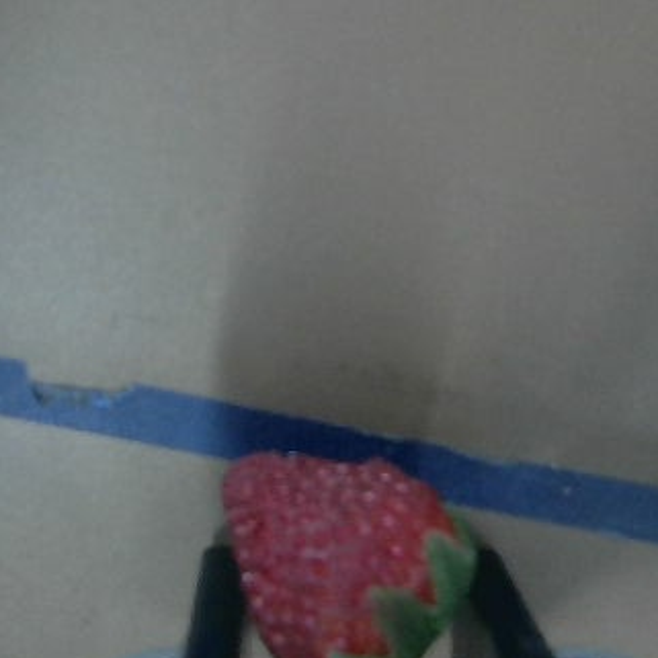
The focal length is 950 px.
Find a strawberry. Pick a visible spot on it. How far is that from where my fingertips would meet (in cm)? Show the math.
Where the fingertips would meet: pixel (348, 606), depth ≈ 16.0 cm
Strawberry: pixel (357, 562), depth ≈ 12.5 cm
Ahead = object depth - fingertip depth = 12.5 - 16.0 = -3.5 cm
Right of the fingertips ≈ -0.1 cm
Down from the fingertips ≈ -1.9 cm
Distance = √(ahead² + right² + down²) = √((-3.5)² + (-0.1)² + (-1.9)²) = 4.0 cm
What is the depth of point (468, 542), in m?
0.133
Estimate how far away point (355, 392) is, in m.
0.140
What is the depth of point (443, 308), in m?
0.135
